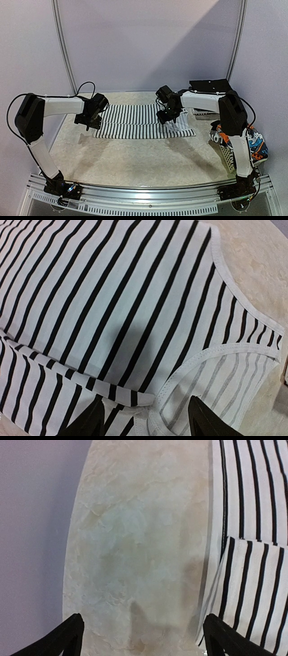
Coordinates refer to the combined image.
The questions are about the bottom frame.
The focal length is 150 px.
Prompt: Would the hand remain short of the striped cloth at 254,552 following a 73 mm forward move along its axis?
Response: no

Prompt: Exercise: find the lateral displacement from the fingertips to the striped cloth at 254,552. Report lengths in millimeters. Leave out the unit. Count right as positive.
Response: 112

